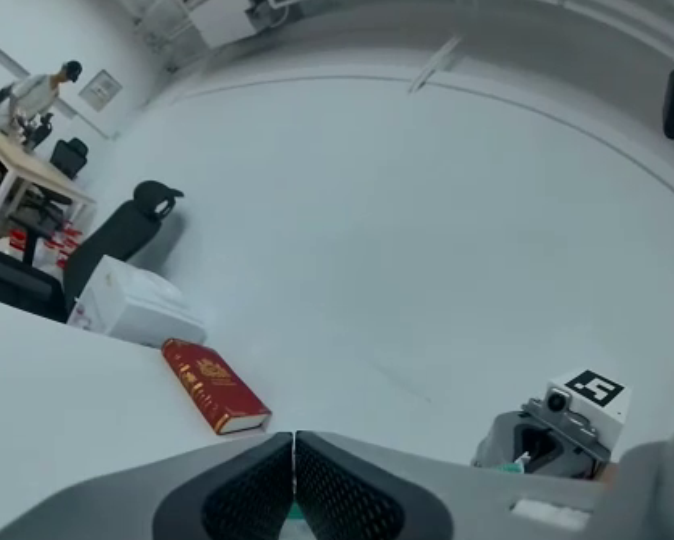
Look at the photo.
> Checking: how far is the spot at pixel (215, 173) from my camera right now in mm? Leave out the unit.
1091
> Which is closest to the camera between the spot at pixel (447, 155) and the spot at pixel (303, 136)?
spot at pixel (447, 155)
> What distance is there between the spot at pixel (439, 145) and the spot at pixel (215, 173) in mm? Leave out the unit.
976
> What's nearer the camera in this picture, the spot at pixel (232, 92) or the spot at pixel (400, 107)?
spot at pixel (400, 107)
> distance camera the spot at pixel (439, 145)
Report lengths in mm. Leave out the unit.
779
